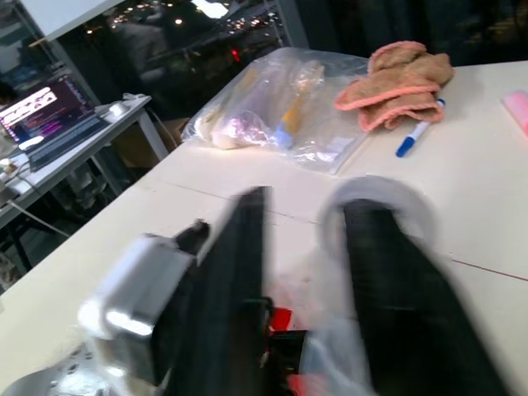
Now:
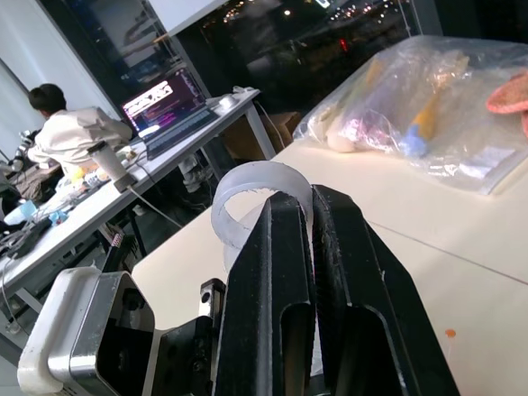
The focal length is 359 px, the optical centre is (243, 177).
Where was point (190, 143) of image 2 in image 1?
[79, 153]
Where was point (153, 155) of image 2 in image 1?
[37, 166]
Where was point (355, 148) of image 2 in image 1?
[236, 144]
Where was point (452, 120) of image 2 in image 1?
[311, 117]
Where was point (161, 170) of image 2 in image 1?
[47, 181]
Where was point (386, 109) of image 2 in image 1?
[259, 109]
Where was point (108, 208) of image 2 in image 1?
out of view
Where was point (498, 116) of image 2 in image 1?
[343, 113]
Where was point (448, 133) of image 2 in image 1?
[308, 128]
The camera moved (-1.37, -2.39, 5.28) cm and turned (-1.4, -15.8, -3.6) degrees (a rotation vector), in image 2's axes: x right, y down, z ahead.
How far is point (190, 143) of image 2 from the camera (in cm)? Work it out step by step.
In image 1: (79, 153)
Lens distortion: small
With the camera's turn undone = (79, 153) rotated by (1.4, 15.8, 3.6) degrees = (189, 140)
Shift in y = 140 - 143 = -3 px, too small to triangulate
Estimated depth ≈ 153.2 cm
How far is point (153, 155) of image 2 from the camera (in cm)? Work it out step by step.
In image 1: (37, 166)
Lens distortion: small
With the camera's turn undone = (37, 166) rotated by (1.4, 15.8, 3.6) degrees = (154, 150)
Shift in y = 150 - 155 = -5 px, too small to triangulate
Estimated depth ≈ 160.8 cm
